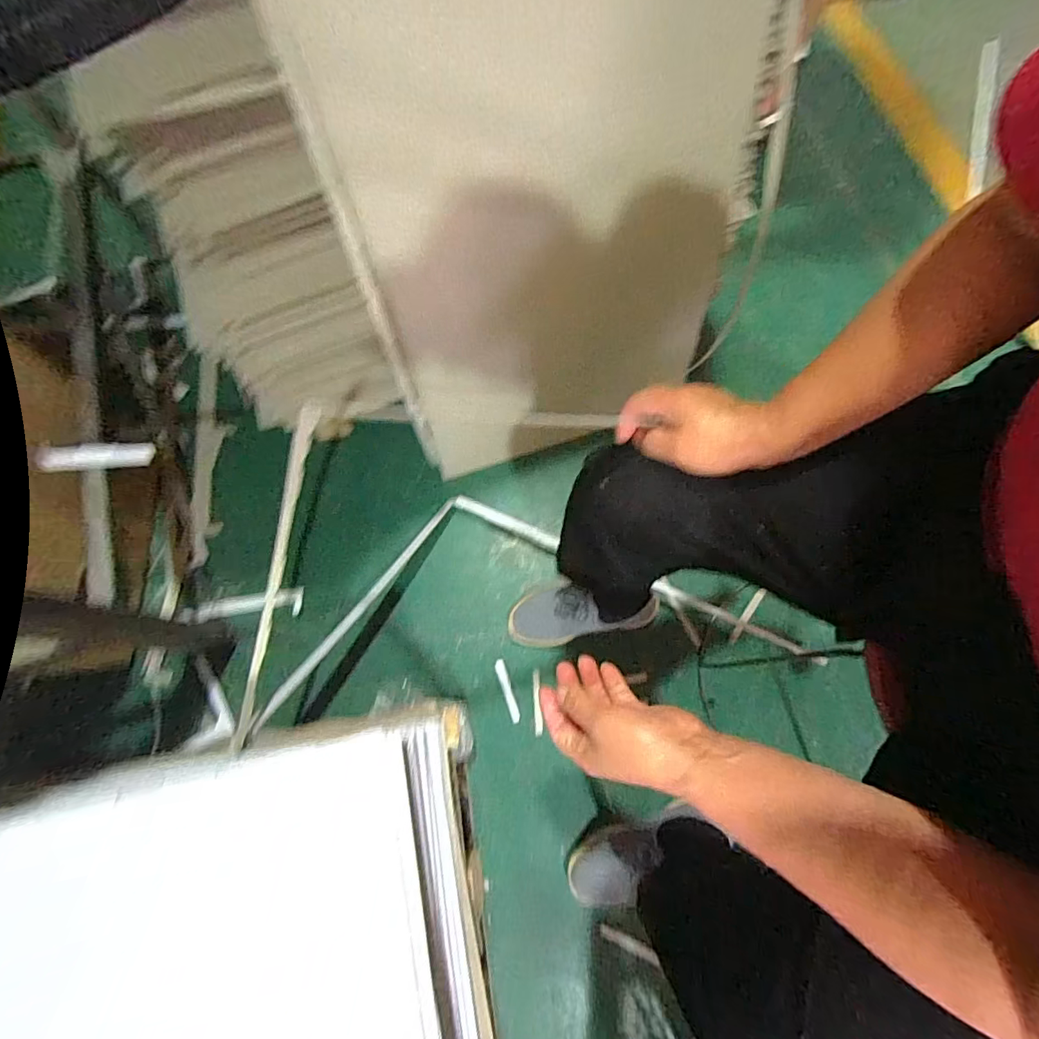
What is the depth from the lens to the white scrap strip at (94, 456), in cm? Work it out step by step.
Edges: (33, 460), (156, 454)
Real span across the line of sight ≈ 11.7 cm
Apparent span = √((156 − 33)² + (460 − 454)²) = 123 px
Focal length ≈ 500 px
Depth = focal length × real span / apparent span = 500 × 11.7 / 123 = 47.6 cm
